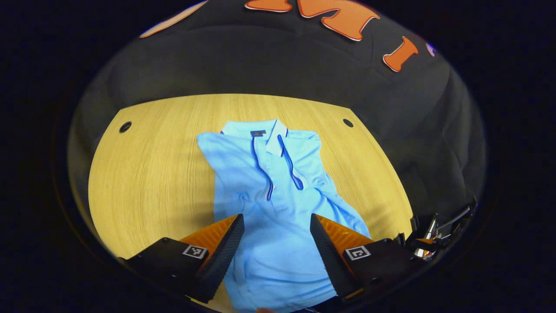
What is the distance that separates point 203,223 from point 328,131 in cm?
46.7

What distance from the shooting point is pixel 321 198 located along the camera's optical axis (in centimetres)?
28.3

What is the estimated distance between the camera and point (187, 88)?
346mm

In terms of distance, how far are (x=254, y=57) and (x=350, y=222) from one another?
56.2 cm

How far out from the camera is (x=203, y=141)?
269mm

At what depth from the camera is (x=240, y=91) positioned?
0.436 meters

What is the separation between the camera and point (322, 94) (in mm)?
525

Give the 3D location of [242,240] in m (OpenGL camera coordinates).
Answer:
(-0.059, -0.155, -0.191)

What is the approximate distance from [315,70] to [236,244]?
0.563 metres

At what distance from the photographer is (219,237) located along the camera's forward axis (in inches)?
3.58

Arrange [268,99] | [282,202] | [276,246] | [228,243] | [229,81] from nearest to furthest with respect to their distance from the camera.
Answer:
[228,243] < [276,246] < [282,202] < [229,81] < [268,99]

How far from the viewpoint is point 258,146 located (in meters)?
0.312

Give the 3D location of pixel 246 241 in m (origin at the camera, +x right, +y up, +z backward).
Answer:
(-0.053, -0.157, -0.192)

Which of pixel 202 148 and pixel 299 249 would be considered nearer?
pixel 299 249

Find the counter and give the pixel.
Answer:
[147,174]

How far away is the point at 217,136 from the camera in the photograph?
28.2 cm

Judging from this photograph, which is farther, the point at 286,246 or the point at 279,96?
the point at 279,96

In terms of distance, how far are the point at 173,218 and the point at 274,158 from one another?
262mm
